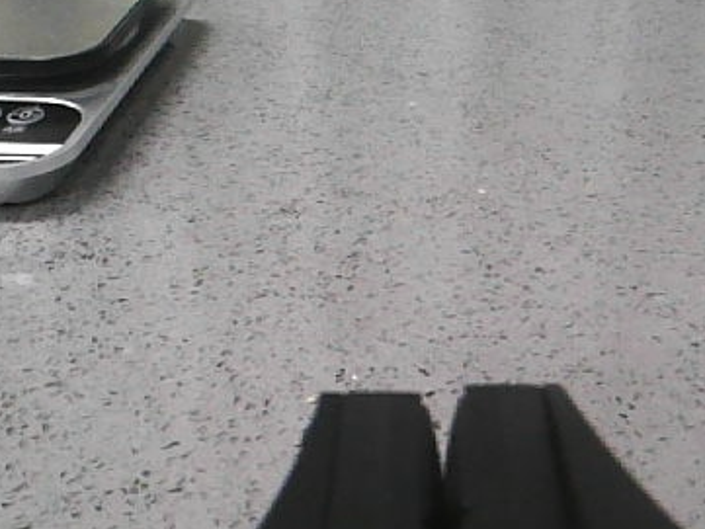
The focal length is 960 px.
farther one between the surface at [43, 274] and the surface at [633, 55]: The surface at [633, 55]
camera depth of the surface at [399, 45]: 0.47 metres
the surface at [604, 30] range from camera: 0.49 metres
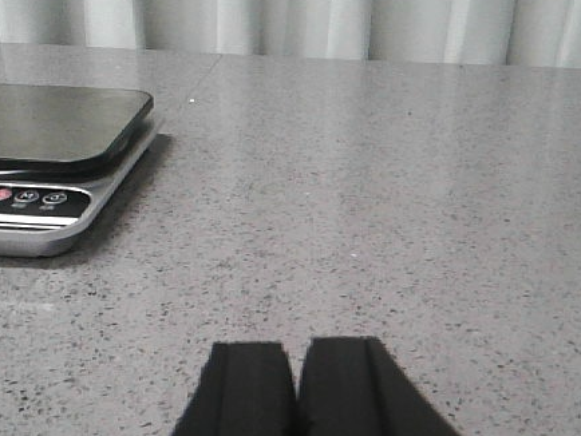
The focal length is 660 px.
farther one between the surface at [285, 3] and the surface at [233, 221]: The surface at [285, 3]
camera depth of the surface at [169, 327]: 0.28 metres
the surface at [502, 309] range from camera: 0.31 metres
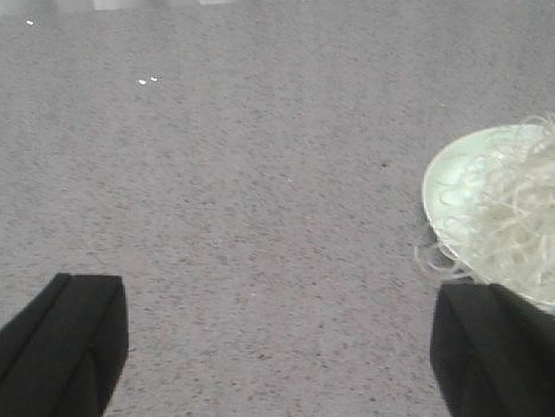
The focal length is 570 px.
farther one between the surface at [545, 42] and the surface at [12, 179]: The surface at [545, 42]
camera depth of the surface at [160, 29]: 0.68 metres
the surface at [130, 291] range from camera: 0.39 metres
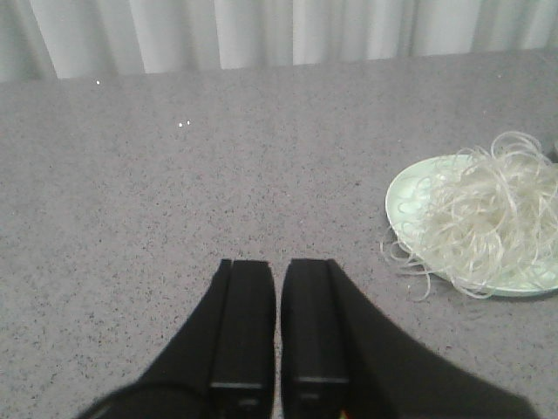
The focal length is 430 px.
farther one between the surface at [51, 60] and the surface at [18, 356]: The surface at [51, 60]
camera depth of the surface at [484, 316]: 0.34 metres
the surface at [505, 200] range from camera: 0.35 metres
